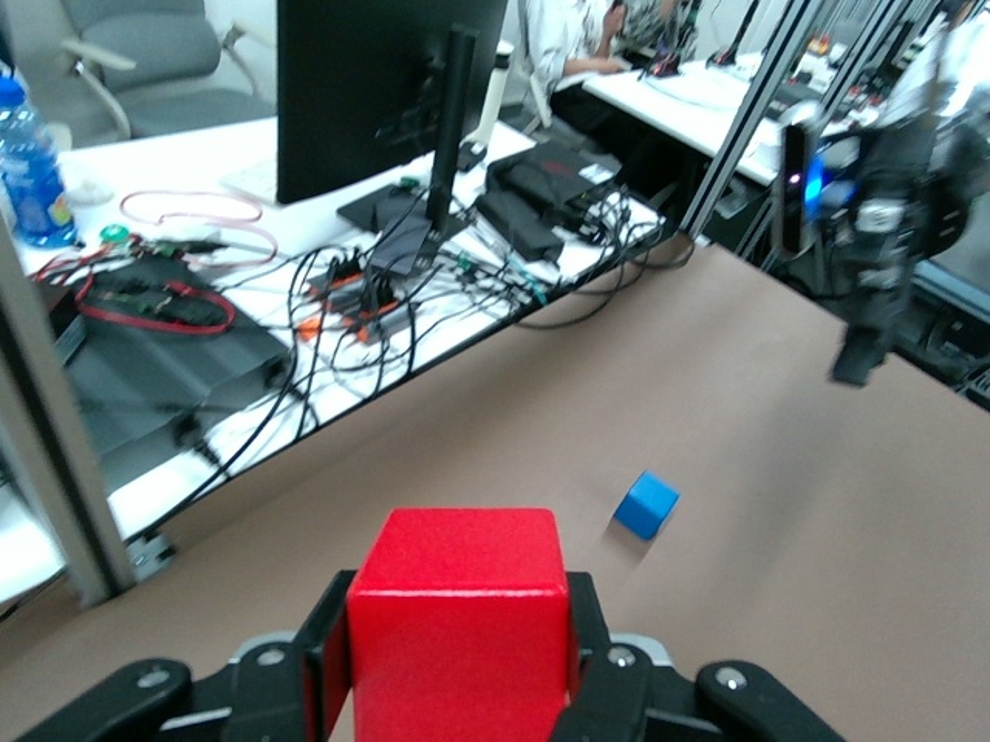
### Does nudging the red block seen at <458, 606> toward the right edge of the picture mean closing in on the blue cube seen at <647, 503> sideways?
A. no B. yes
B

### Adding atmospheric haze in post, where far objects fade toward gray, which of the blue cube seen at <647, 503> or the red block seen at <458, 606> would fade more toward gray?
A. the blue cube B. the red block
A

### If the lens is focused on the blue cube seen at <647, 503>, should I tell the photographer to turn the focus nearer or farther to sharpen the red block seen at <458, 606>?
A. nearer B. farther
A

### If x increases rightward in the image, is the image x of the blue cube seen at <647, 503> minus the image x of the red block seen at <458, 606> negative or positive?
A. negative B. positive
B

